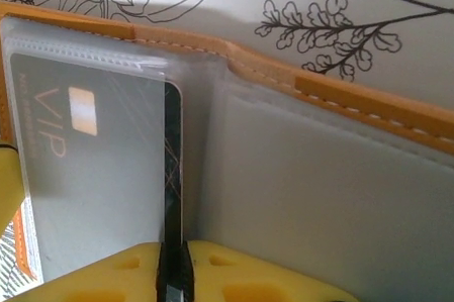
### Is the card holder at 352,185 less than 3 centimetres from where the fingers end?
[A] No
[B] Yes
[A]

